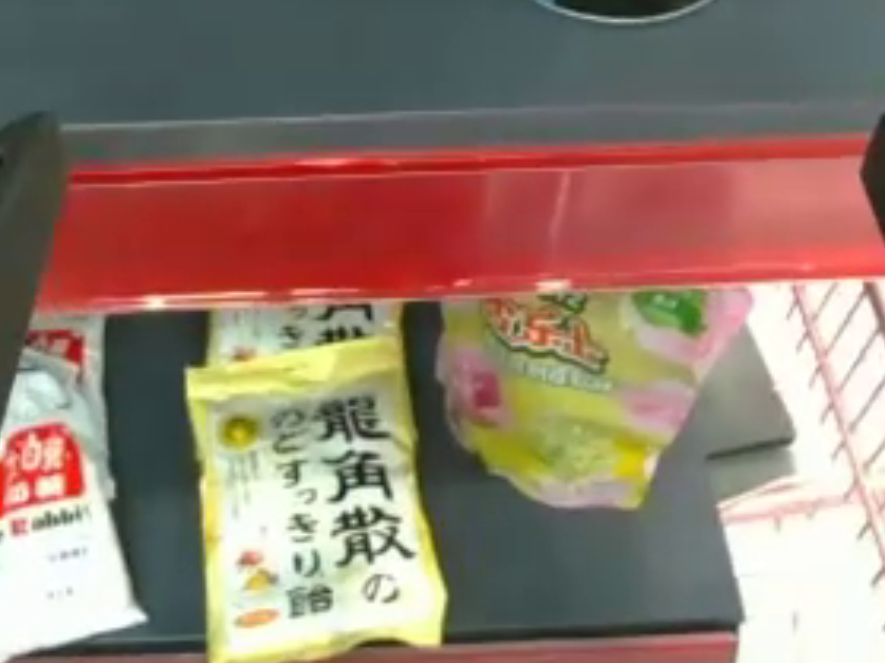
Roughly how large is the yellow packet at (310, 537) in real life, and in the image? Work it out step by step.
Actual size ≈ 17.6 cm
Edges: (278, 357), (331, 654)
Apparent size = √((331 − 278)² + (654 − 357)²) = 302 px
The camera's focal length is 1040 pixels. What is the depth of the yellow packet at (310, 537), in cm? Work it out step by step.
Distance from the camera = focal length × actual size ÷ apparent size = 1040 × 17.6 ÷ 302 = 60.6 cm
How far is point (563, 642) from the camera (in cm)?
61.6
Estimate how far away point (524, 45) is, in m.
0.29
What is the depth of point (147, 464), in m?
0.64
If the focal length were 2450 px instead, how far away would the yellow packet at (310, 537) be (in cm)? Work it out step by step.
Distance from the camera = focal length × actual size ÷ apparent size = 2450 × 17.6 ÷ 302 = 142.8 cm
